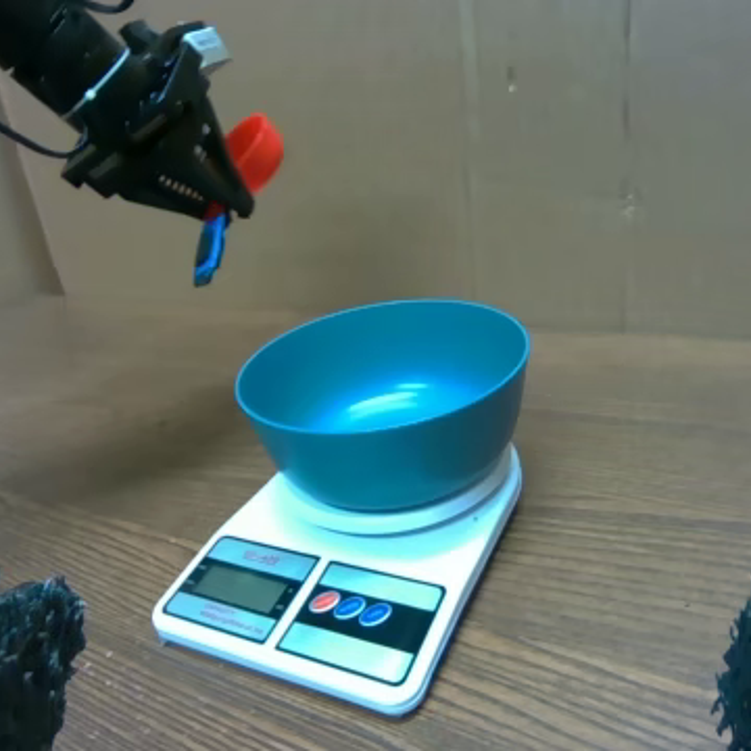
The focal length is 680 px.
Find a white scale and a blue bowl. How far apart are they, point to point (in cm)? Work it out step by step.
White scale: pixel (322, 591), depth ≈ 34.2 cm
Blue bowl: pixel (382, 389), depth ≈ 46.7 cm
Offset across the image ≈ 10.2 cm
Depth offset = 46.7 - 34.2 = 12.5 cm
Straight-line distance = √(offset across the image² + depth offset²) = √(10.2² + 12.5²) = 16.1 cm
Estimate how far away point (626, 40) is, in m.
0.533
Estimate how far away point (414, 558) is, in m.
0.351
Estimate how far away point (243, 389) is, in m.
0.382
